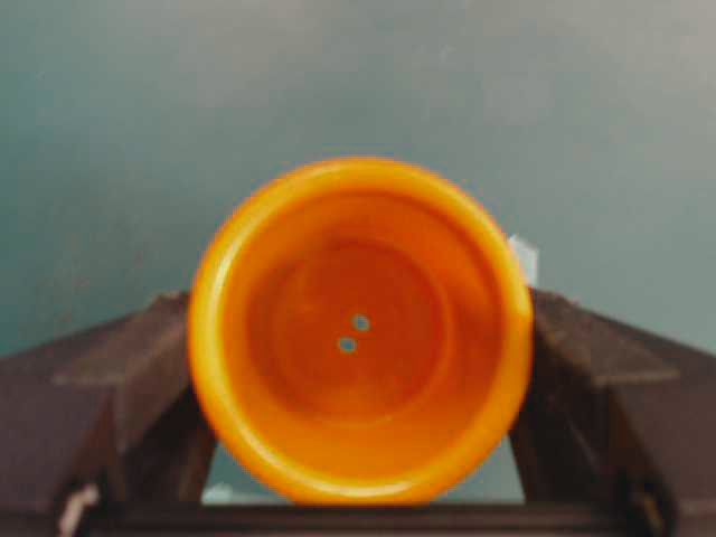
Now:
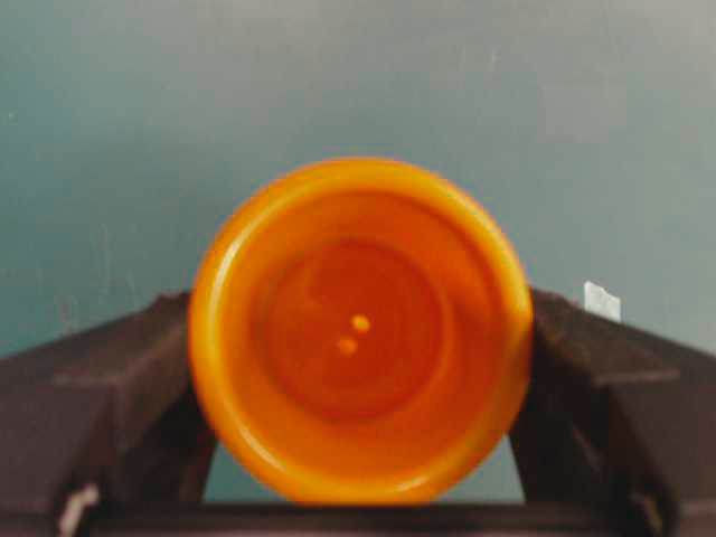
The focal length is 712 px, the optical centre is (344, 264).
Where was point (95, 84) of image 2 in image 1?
[115, 52]
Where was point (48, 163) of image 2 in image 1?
[72, 114]
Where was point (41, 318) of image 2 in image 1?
[59, 241]
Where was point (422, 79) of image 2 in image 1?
[386, 64]
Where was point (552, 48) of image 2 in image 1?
[493, 46]
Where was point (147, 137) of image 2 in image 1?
[156, 97]
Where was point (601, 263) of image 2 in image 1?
[525, 219]
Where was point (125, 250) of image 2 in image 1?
[133, 188]
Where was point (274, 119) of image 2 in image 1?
[264, 89]
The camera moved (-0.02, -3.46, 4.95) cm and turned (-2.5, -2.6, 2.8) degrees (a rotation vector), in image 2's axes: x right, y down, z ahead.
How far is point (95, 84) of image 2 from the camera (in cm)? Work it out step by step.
Match in image 1: (115, 52)
Lens distortion: small
Without the rotation = (115, 52) rotated by (2.5, 2.6, -2.8) degrees = (137, 32)
Disparity in y = 32 - 84 = -52 px
Pixels from centre = 32 - 264 = -232 px
Depth = (focal length * move down - pixels from centre * move ahead) / disparity = (712 * (-3.46) - (-232) * 4.95) / (-52) = (-2463.52 - (-1148.4)) / (-52) = -1315.12 / (-52) = 25.3 cm
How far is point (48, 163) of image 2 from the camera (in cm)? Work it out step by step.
Match in image 1: (72, 114)
Lens distortion: small
Without the rotation = (72, 114) rotated by (2.5, 2.6, -2.8) degrees = (98, 97)
Disparity in y = 97 - 163 = -66 px
Pixels from centre = 97 - 264 = -167 px
Depth = (focal length * move down - pixels from centre * move ahead) / disparity = (712 * (-3.46) - (-167) * 4.95) / (-66) = (-2463.52 - (-826.65)) / (-66) = -1636.87 / (-66) = 24.8 cm
